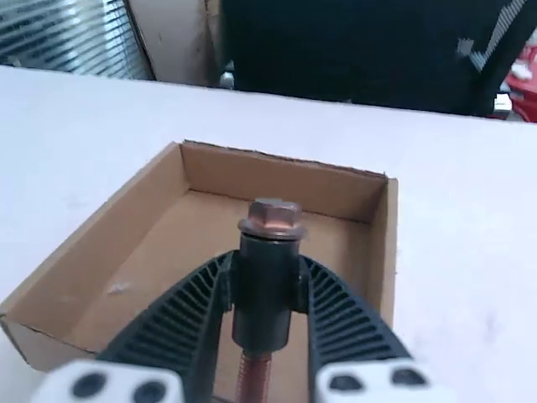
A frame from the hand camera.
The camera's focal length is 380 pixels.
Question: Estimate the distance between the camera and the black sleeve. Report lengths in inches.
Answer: Looks like 4.6 inches.

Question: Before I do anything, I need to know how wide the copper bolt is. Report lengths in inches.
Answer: About 0.7 inches.

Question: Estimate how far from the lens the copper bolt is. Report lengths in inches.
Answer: 4.6 inches, roughly.

